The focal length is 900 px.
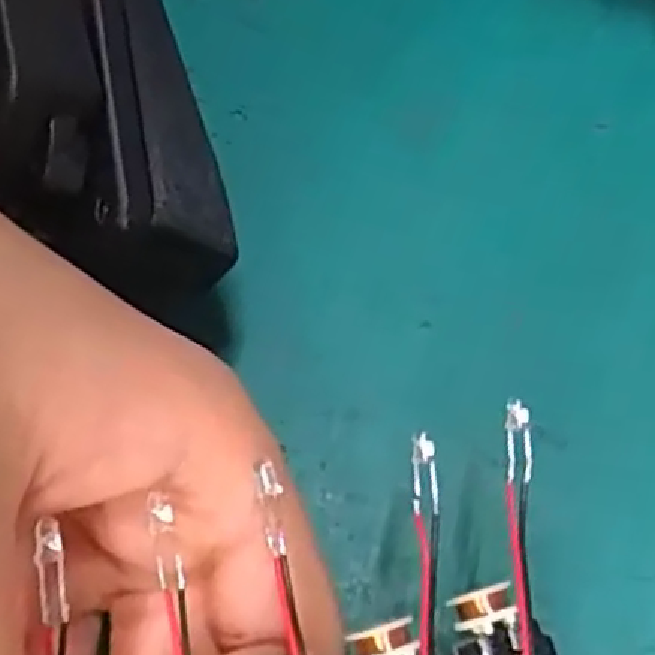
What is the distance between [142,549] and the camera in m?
0.131

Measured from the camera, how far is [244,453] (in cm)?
12.6

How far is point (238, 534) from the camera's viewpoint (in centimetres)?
12.8

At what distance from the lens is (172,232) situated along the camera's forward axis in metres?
0.143

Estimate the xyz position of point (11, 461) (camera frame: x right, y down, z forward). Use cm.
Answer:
(-3.9, 1.6, 10.9)

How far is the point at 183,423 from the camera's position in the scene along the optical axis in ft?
0.405

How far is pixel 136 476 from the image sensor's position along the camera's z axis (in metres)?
0.121

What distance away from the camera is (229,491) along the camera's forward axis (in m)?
0.127

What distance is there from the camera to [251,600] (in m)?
0.131

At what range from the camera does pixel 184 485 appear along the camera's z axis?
0.124m
